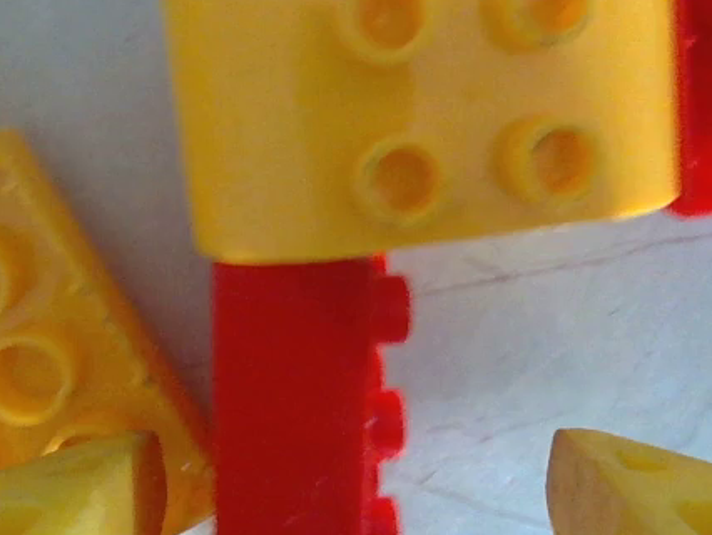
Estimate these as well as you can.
(1) distance from camera to the red brick at <301, 383>, in cm? Just the number.
Solution: 7.8
(2) Tell me the distance from the camera to the surface at <477, 186>. I need it in cm. Just the number.
Solution: 6.7
(3) Compared with the surface at <101, 500>, is the surface at <652, 256> farther from the camera? (Y/N)
Solution: Y.
(4) Of the surface at <457, 5> and the surface at <475, 524>, which sits deeper in the scene?
Solution: surface at <475, 524>
